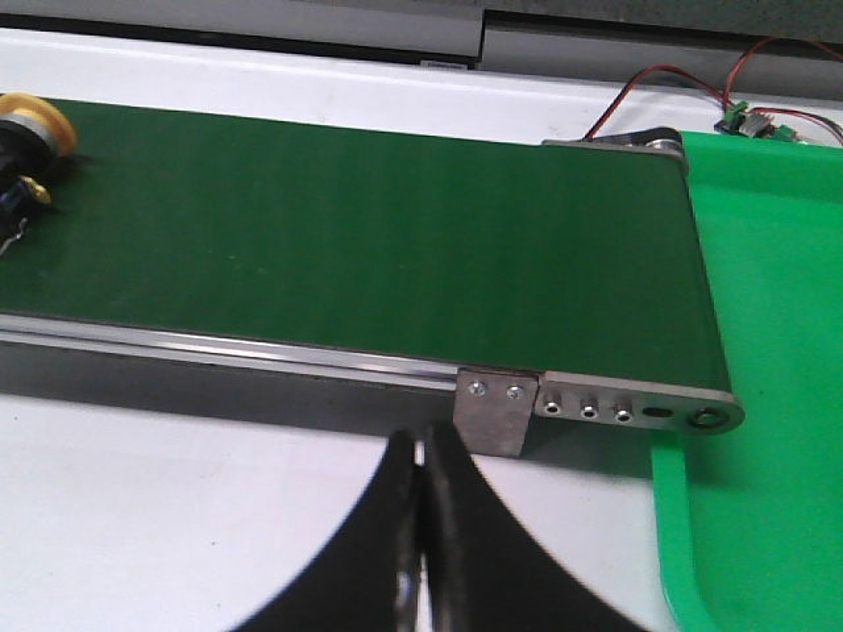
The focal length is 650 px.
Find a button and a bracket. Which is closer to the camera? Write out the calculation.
Button: pixel (27, 145), depth ≈ 31.1 cm
Bracket: pixel (497, 410), depth ≈ 28.2 cm
Comparison: 28.2 < 31.1
Answer: bracket
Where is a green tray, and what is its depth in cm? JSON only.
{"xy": [776, 328], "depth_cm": 36.4}
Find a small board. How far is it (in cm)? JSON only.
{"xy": [736, 111], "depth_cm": 47.8}
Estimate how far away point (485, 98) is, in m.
0.50
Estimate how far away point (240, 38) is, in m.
0.54
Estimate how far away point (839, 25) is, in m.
0.46
